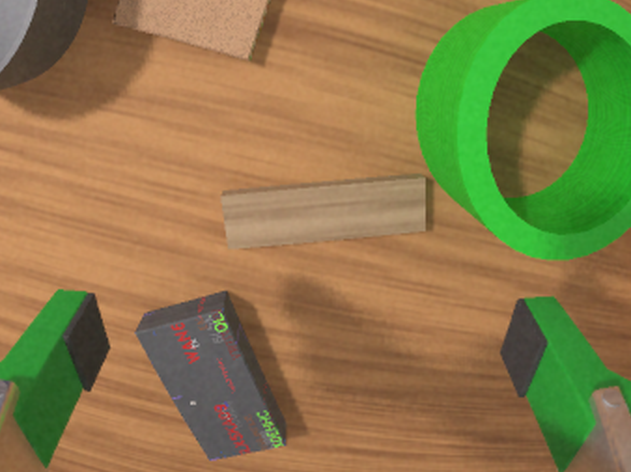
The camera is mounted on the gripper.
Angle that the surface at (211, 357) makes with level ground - 0°
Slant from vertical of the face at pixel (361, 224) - 90°
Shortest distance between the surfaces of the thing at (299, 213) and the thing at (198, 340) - 0.023 m
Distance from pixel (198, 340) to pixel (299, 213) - 0.069 m
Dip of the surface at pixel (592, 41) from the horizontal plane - 90°
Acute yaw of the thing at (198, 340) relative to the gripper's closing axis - 72°
